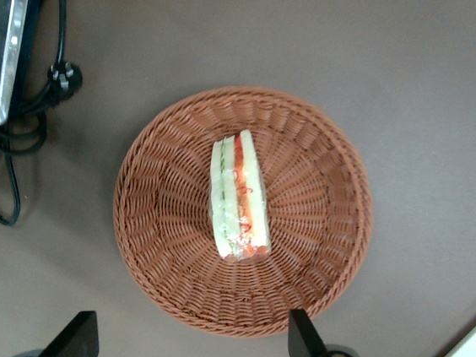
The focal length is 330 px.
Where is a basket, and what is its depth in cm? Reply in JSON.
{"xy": [317, 254], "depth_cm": 41.7}
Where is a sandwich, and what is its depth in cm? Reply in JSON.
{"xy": [239, 197], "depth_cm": 32.4}
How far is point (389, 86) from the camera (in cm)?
38.4
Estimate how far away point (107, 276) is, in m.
0.451
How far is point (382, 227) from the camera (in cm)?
42.0
